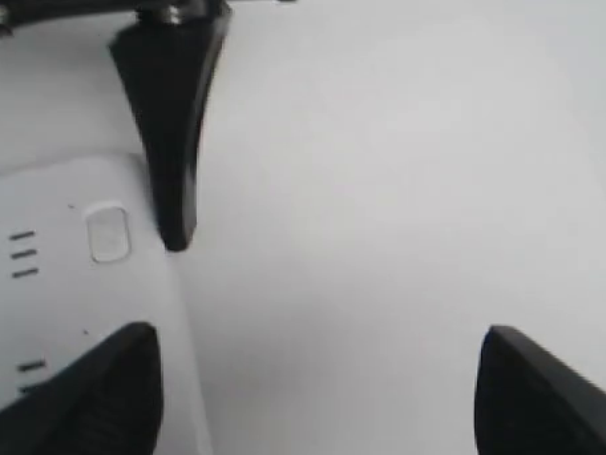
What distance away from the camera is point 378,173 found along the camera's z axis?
239 mm

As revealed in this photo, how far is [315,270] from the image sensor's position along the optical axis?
22.5cm

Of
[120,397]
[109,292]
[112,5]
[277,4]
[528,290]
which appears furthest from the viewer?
[277,4]

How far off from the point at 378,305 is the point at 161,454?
0.08 metres

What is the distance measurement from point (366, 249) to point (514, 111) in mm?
81

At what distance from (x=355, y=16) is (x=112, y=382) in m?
0.21

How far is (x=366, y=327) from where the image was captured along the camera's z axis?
0.22 meters

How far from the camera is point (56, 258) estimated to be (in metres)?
0.20

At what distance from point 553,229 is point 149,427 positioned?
165 millimetres

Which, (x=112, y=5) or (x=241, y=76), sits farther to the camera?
(x=241, y=76)

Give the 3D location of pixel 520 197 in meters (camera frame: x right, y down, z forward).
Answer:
(0.078, -0.011, 0.234)

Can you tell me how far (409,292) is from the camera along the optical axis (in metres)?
0.22

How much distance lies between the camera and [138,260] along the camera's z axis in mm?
200

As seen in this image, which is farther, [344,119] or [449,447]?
[344,119]

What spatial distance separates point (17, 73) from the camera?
26.0 centimetres

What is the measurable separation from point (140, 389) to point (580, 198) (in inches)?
7.10

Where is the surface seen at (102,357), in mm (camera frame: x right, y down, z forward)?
(-30, 20, 100)

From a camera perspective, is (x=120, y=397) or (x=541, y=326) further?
(x=541, y=326)

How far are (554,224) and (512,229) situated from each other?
0.049 ft

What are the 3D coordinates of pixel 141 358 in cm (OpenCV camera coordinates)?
(-2.6, 2.1, 10.7)

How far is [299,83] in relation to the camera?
25.6 cm

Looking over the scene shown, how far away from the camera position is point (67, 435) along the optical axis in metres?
0.08

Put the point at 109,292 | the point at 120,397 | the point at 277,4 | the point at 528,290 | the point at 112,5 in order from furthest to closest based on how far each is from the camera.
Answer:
the point at 277,4, the point at 528,290, the point at 109,292, the point at 112,5, the point at 120,397
